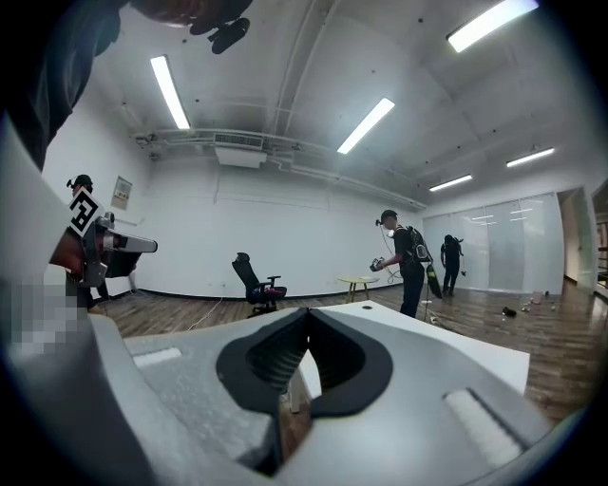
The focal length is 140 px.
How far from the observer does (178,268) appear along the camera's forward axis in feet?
7.182

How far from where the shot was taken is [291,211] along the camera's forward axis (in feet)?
9.643

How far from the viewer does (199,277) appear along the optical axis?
7.603ft

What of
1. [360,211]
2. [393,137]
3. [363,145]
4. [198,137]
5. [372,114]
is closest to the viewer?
[372,114]

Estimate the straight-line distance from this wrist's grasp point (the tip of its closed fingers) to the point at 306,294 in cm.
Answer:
302.1

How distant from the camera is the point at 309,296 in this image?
2961 mm

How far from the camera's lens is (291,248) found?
289.5cm

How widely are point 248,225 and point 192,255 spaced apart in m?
1.235

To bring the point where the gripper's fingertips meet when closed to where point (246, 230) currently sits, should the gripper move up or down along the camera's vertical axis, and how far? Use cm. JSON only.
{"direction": "up", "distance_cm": 31.0}

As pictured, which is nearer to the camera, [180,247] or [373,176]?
[180,247]

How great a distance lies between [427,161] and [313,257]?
3863 millimetres

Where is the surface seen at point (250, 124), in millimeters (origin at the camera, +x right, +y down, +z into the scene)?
(-1050, -2125, 2056)

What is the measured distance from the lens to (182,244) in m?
2.242

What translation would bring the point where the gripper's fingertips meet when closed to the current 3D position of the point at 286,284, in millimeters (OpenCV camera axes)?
(-449, 766, 2723)

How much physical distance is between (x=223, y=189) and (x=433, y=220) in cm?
574.3

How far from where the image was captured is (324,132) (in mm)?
2461

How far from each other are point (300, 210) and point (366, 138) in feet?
6.908

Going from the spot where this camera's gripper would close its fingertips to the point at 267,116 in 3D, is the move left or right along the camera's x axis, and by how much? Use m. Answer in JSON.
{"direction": "left", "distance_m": 0.650}

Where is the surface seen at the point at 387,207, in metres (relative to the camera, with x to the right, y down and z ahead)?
(2.219, -1.034, 3.782)

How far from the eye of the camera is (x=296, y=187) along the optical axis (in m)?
3.002

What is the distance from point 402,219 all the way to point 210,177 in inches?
200.19

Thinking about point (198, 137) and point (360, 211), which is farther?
point (360, 211)

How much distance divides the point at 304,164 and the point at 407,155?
254.0cm

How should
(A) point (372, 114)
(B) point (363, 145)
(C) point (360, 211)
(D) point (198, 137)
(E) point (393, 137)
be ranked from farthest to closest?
1. (C) point (360, 211)
2. (B) point (363, 145)
3. (E) point (393, 137)
4. (D) point (198, 137)
5. (A) point (372, 114)

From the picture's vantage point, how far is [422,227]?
4115 millimetres

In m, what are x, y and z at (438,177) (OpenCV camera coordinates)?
(3.801, -1.964, 3.198)

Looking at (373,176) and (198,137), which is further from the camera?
(373,176)
